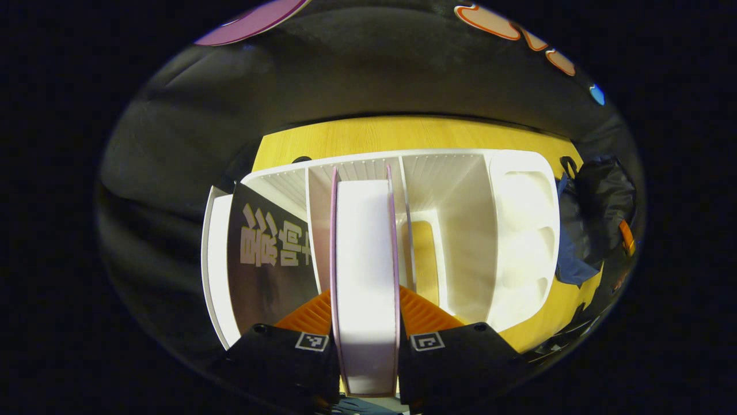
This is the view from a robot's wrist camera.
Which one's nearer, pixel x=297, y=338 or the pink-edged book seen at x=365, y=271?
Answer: pixel x=297, y=338
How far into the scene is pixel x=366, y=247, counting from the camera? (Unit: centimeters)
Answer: approximately 10.2 cm
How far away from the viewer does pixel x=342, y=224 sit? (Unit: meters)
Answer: approximately 0.107 m
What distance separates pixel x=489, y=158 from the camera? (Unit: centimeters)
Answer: approximately 14.3 cm
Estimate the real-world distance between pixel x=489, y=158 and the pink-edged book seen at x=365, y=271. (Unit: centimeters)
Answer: approximately 16.0 cm
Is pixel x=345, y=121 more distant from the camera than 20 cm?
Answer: yes
